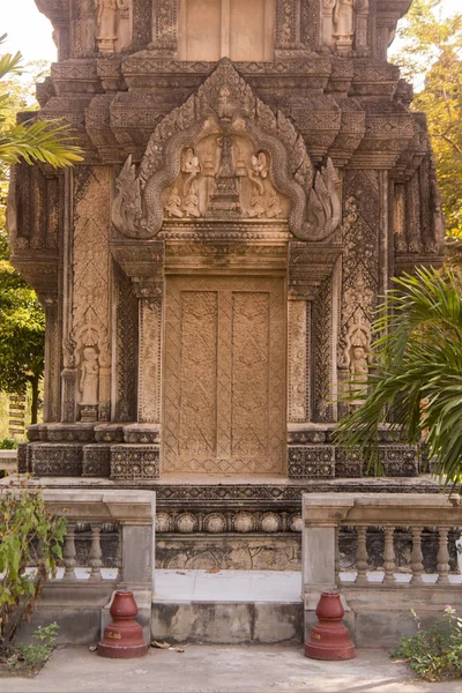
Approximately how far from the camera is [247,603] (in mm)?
9281

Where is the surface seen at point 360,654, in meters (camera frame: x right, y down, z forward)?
(1.04, 2.46, 8.93)

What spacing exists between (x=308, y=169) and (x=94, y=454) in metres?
3.81

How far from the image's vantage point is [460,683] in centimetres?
814

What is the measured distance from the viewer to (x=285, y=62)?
12.2m

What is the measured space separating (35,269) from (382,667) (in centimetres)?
677

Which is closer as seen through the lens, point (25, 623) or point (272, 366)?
point (25, 623)

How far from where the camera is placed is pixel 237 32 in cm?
1259

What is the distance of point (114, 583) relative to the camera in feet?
30.5

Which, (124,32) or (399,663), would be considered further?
(124,32)

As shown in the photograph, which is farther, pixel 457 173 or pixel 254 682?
pixel 457 173

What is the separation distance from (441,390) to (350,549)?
3798 mm

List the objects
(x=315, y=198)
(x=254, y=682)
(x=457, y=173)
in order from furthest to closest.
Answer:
(x=457, y=173) → (x=315, y=198) → (x=254, y=682)

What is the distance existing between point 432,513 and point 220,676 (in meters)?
2.36

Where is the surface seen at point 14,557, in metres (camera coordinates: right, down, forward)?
(-1.60, 1.56, 8.24)

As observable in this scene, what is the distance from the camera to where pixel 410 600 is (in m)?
9.23

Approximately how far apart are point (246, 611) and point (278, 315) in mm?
4059

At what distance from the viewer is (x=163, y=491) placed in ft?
37.8

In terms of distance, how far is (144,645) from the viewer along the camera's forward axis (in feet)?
29.1

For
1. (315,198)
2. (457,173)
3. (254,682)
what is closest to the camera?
(254,682)

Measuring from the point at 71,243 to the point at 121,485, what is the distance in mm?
2801

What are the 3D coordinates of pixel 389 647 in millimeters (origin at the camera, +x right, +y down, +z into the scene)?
(1292, 2448, 9086)

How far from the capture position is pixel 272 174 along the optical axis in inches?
472
